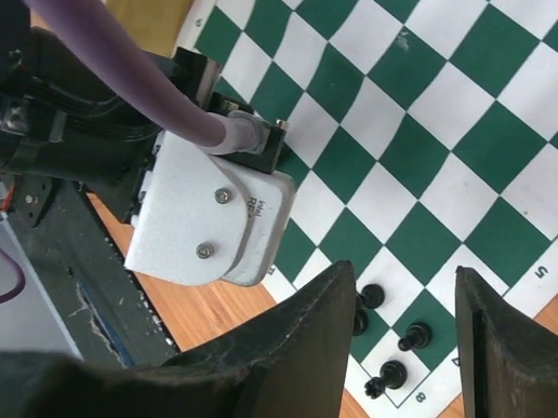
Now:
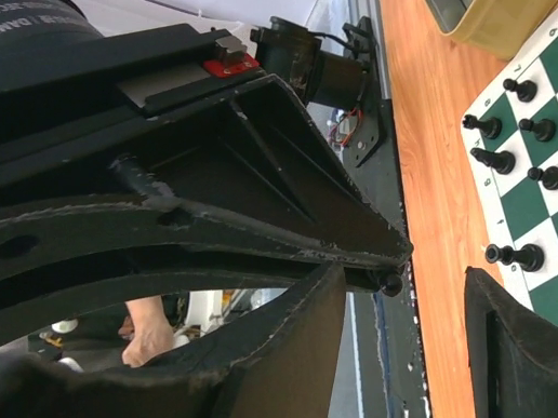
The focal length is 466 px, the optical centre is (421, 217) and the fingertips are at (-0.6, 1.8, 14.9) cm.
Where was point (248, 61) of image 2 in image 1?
out of view
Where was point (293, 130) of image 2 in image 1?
out of view
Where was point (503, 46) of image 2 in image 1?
[158, 46]
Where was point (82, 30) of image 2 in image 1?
out of view
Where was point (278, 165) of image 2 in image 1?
out of view
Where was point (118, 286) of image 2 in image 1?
out of view
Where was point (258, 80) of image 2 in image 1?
out of view
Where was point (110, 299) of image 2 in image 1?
out of view
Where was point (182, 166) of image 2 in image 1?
out of view
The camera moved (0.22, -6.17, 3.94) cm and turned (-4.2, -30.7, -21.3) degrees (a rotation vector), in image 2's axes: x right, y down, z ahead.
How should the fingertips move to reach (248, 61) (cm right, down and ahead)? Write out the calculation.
Same point in image 1: out of view, so can't triangulate
Estimated depth: about 15.8 cm
Right of the camera = (x - centre x) * depth / focal length = (248 - 421) * 15.8 / 466 = -5.9 cm
Down from the camera = (y - centre y) * depth / focal length = (61 - 217) * 15.8 / 466 = -5.3 cm
Offset = (right, down, depth) - fingertips = (-5.9, -5.3, 15.8) - (-0.6, 1.8, 14.9) = (-5.3, -7.1, 0.9) cm
Between the fingers? no
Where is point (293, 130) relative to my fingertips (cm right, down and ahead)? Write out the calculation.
Same point in image 1: out of view, so can't triangulate
Estimated depth: about 16.7 cm
Right of the camera = (x - centre x) * depth / focal length = (293 - 421) * 16.7 / 466 = -4.6 cm
Down from the camera = (y - centre y) * depth / focal length = (130 - 217) * 16.7 / 466 = -3.1 cm
Offset = (right, down, depth) - fingertips = (-4.6, -3.1, 16.7) - (-0.6, 1.8, 14.9) = (-4.0, -4.9, 1.8) cm
Between the fingers? no
